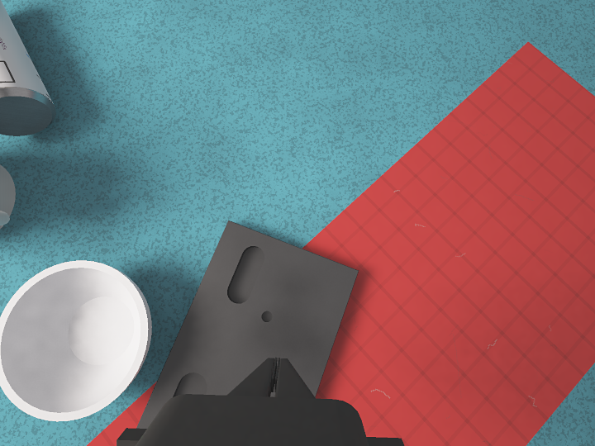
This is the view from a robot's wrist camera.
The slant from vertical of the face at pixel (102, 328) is 90°.
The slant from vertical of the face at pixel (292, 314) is 90°.
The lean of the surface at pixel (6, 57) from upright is 41°.
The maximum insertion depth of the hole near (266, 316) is 0.3 centimetres.
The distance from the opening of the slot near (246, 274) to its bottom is 0.7 centimetres.
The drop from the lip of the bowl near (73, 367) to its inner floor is 3.2 centimetres.
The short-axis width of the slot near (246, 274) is 1.8 centimetres.
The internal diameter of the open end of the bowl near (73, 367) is 9.1 centimetres.
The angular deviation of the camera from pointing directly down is 12°.
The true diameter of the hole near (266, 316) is 0.8 centimetres.
